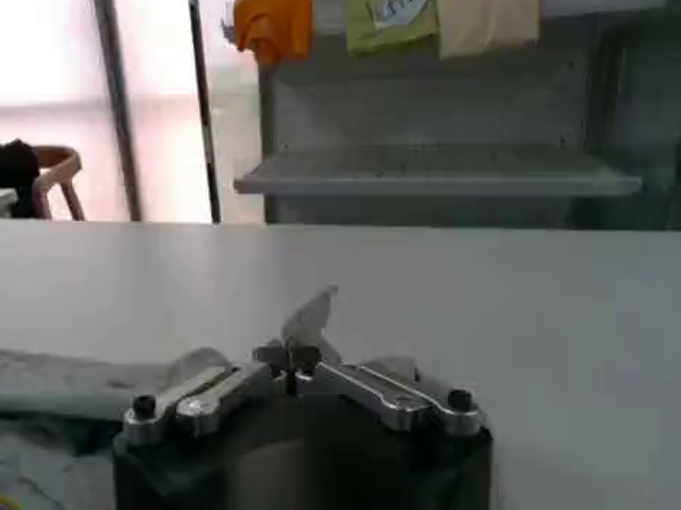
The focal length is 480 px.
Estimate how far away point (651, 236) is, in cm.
54.1
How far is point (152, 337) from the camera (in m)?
0.406
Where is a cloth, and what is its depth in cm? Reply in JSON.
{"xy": [273, 13], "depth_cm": 106.0}
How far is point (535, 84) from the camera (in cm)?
130.0
